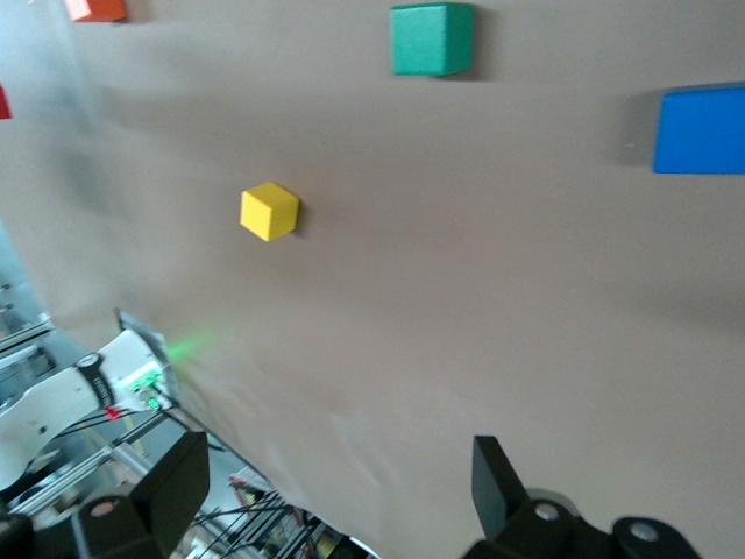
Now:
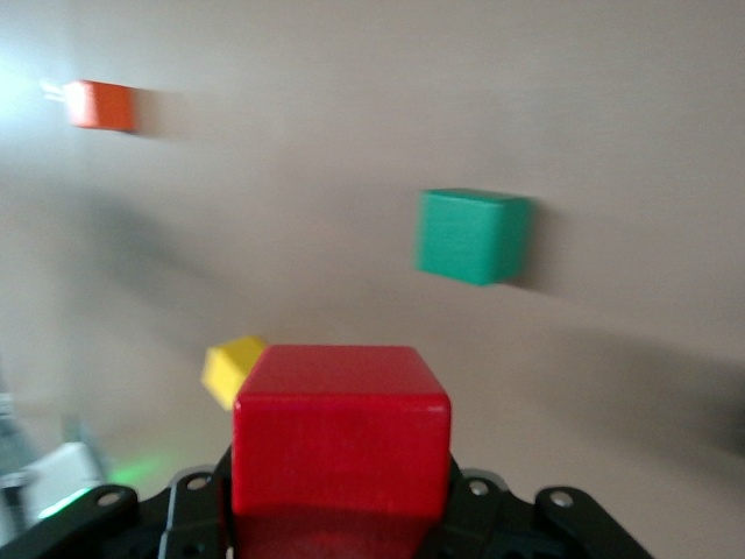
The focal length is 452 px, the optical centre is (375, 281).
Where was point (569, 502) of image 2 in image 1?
on the gripper
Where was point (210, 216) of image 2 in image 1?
[215, 86]
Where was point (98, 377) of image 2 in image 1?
[133, 267]
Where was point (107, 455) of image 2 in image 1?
[155, 334]
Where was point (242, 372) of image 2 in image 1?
[268, 206]
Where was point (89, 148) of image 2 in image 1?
[82, 47]
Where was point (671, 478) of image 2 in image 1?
[584, 197]
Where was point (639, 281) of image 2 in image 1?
[553, 54]
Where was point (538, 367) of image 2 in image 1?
[491, 142]
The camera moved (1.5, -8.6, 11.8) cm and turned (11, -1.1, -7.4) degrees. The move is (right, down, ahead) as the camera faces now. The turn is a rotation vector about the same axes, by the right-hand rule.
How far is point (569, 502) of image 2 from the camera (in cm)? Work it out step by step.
Match in image 1: it moves with the camera, so can't triangulate
Depth ~ 10.5 cm
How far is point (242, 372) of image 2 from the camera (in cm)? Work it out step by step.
Match in image 1: (268, 206)
Lens distortion: small
Without the rotation = (268, 206) rotated by (-11, 1.1, 7.4) degrees = (284, 281)
Shift in y = 281 - 372 = -91 px
Pixels from centre = 281 - 281 = 0 px
Depth = (focal length * move down - pixels from centre * move ahead) / shift = (452 * (-8.6) - 0 * 11.8) / (-91) = (-3887.2 - 0) / (-91) = -3887.2 / (-91) = 42.7 cm
